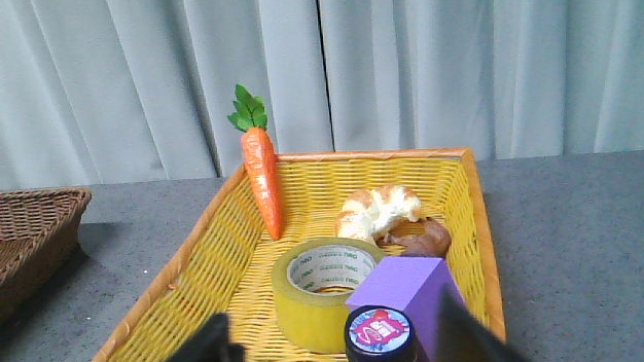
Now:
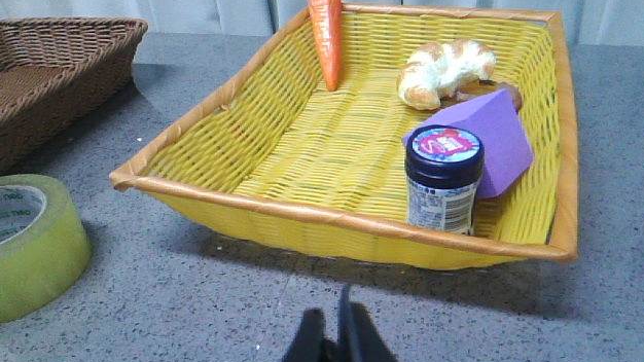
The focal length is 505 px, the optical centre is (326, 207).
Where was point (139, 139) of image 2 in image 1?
[89, 318]
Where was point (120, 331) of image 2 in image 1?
out of view
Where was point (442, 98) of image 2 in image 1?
[379, 239]
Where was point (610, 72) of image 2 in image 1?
[526, 187]
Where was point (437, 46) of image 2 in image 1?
[367, 194]
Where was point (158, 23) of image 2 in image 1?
[102, 176]
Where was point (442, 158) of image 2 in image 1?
[380, 348]
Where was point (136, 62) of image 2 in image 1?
[82, 223]
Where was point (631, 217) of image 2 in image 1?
[564, 353]
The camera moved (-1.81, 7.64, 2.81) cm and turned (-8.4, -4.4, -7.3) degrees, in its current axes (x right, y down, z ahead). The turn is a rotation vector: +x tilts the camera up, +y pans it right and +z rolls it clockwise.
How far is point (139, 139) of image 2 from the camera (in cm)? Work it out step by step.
Match in image 1: (89, 318)
Lens distortion: small
Without the rotation = (89, 318) rotated by (8.4, 4.4, 7.3) degrees = (131, 213)
Shift in y = 213 - 139 = 74 px
Pixels from centre = 213 - 207 = 6 px
Depth = (focal length * move down - pixels from centre * move ahead) / shift = (505 * 7.64 - 6 * 2.81) / 74 = (3858.2 - 16.86) / 74 = 3841.34 / 74 = 51.9 cm
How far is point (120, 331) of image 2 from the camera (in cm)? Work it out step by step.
Match in image 1: out of view, so can't triangulate
Estimated depth ~ 32.1 cm
